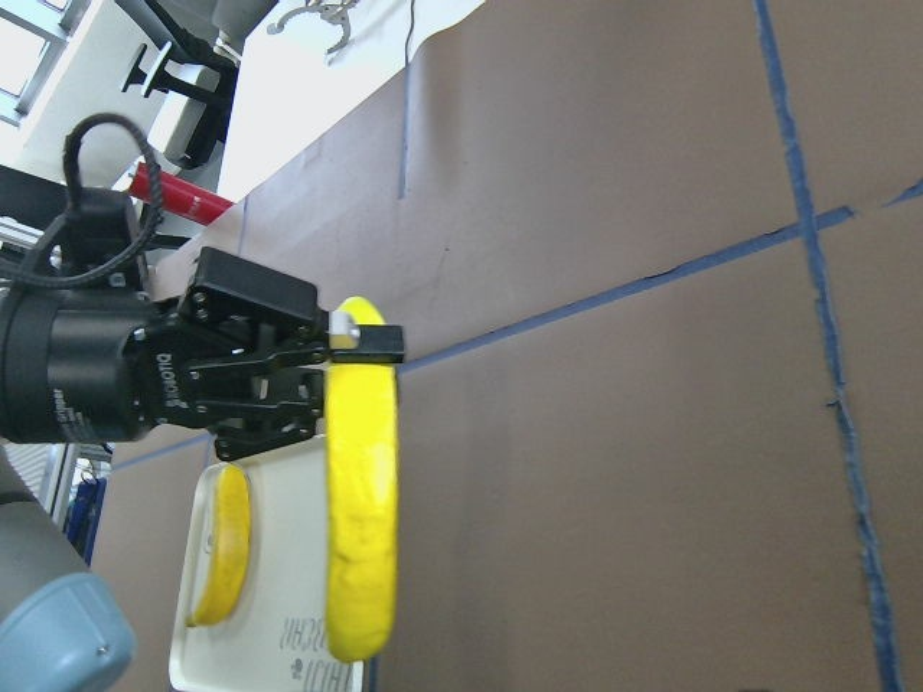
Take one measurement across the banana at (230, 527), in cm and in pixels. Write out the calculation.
Real span ≈ 17.6 cm
Opposite edges: (210, 624), (242, 471)
Apparent span = √((242 − 210)² + (624 − 471)²) = 156 px
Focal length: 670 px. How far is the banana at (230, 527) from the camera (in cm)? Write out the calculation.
Depth = focal length × real span ÷ apparent span = 670 × 17.6 ÷ 156 = 75.6 cm
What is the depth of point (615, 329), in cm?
49.0
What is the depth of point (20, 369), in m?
0.29
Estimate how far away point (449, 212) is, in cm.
67.6
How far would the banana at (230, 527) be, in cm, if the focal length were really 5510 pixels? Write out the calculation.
Depth = focal length × real span ÷ apparent span = 5510 × 17.6 ÷ 156 = 621.6 cm
